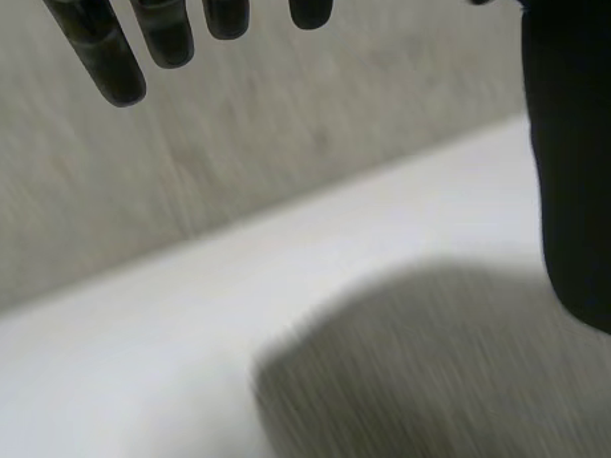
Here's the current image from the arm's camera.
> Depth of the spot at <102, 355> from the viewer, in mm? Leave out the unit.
468
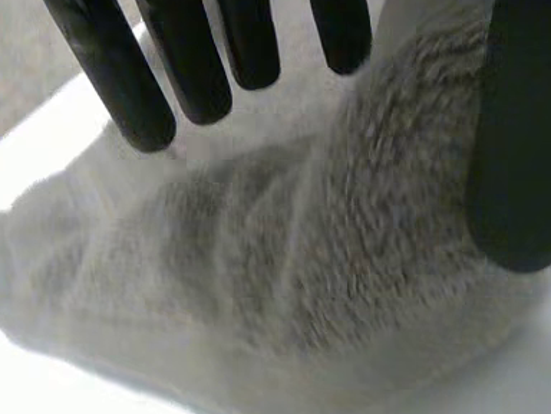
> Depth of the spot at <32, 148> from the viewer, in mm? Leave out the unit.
551
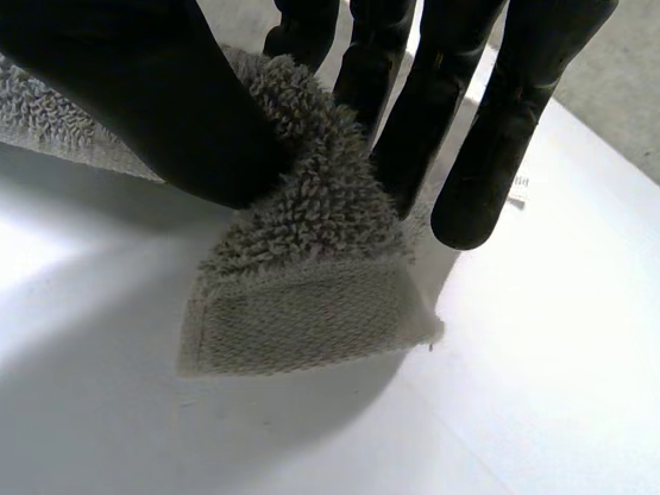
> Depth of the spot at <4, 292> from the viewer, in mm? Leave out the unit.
126
